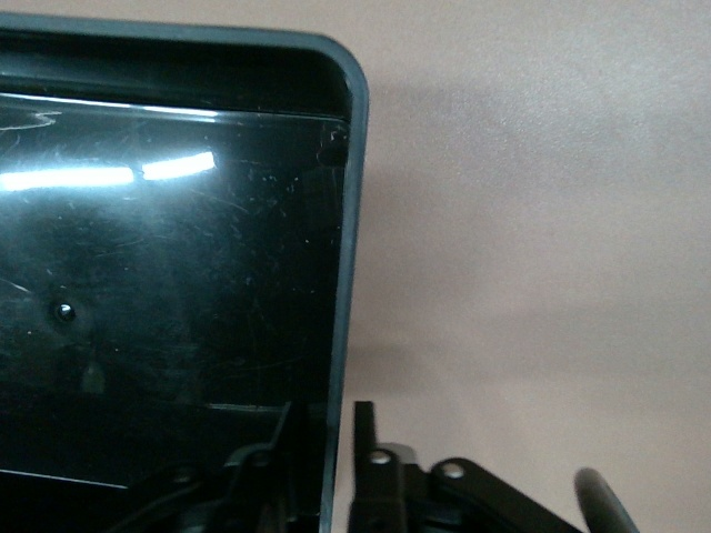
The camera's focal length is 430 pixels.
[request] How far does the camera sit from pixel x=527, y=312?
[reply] Close to 8.2 inches.
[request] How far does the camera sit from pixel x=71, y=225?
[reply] Close to 8.4 inches.
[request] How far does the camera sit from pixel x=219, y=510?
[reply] Close to 3.5 inches.
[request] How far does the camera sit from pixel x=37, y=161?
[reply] Close to 8.0 inches.
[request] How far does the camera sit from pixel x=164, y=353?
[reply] Close to 9.1 inches.
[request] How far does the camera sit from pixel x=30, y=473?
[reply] Close to 10.3 inches.
